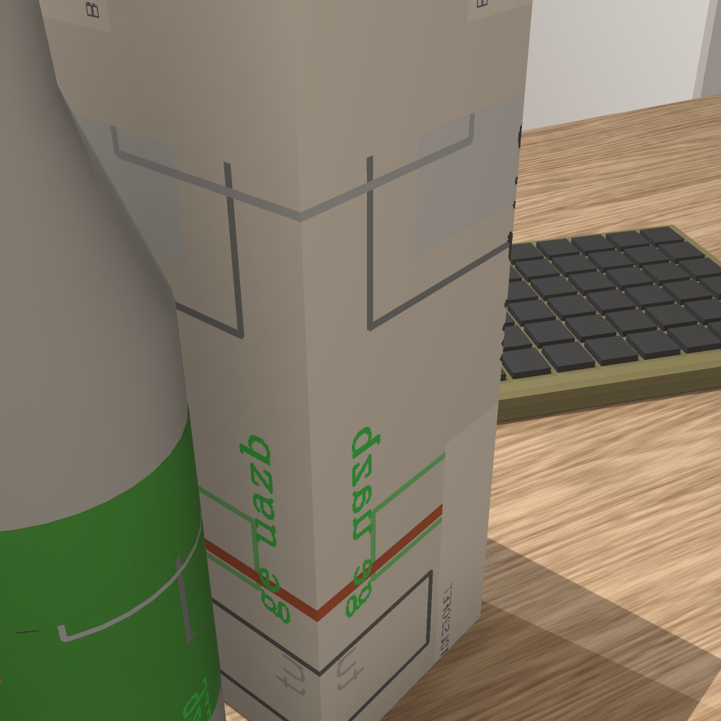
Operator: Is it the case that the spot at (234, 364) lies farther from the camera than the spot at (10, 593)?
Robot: yep
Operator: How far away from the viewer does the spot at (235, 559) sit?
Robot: around 228 mm
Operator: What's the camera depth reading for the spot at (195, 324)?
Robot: around 198 mm
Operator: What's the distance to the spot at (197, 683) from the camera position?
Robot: around 203 mm
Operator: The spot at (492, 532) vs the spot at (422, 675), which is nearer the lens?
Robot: the spot at (422, 675)
